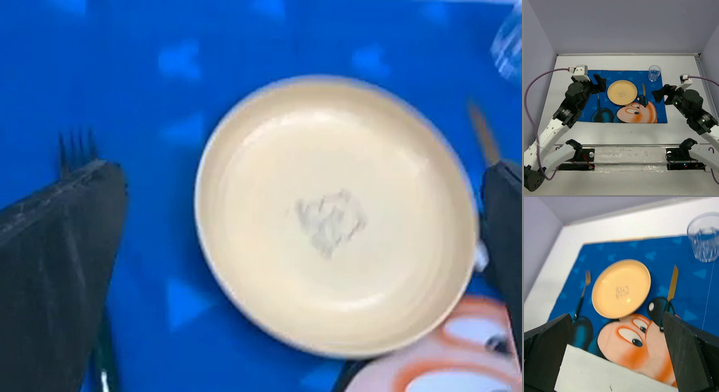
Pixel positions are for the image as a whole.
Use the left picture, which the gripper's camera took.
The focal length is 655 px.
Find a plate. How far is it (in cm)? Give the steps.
Position in the image: (337, 214)
Edges: (336, 79), (336, 355)
Apparent span = 355 − 79 = 276 px
Physical span ≈ 19.8 cm
Distance = focal length × physical span / apparent span = 655 × 19.8 / 276 = 47.0 cm
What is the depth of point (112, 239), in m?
0.143
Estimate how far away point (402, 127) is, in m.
0.499
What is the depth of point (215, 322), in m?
0.400
